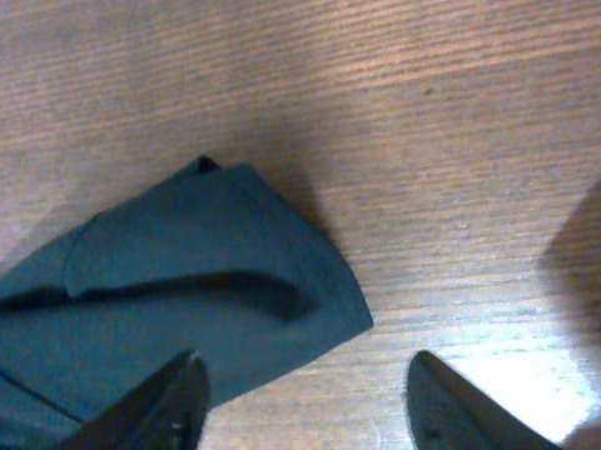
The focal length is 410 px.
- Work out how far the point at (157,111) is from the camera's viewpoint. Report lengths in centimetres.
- approx. 15.6 cm
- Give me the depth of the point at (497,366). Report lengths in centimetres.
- approx. 14.9 cm
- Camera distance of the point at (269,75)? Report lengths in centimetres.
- approx. 14.8 cm
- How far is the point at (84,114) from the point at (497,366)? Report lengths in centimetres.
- approx. 18.6 cm
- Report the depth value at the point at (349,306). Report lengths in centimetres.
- approx. 15.0 cm
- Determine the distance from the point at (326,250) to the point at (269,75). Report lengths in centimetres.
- approx. 6.7 cm
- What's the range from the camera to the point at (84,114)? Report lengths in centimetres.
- approx. 16.0 cm
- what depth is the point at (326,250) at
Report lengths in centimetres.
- approx. 14.8 cm
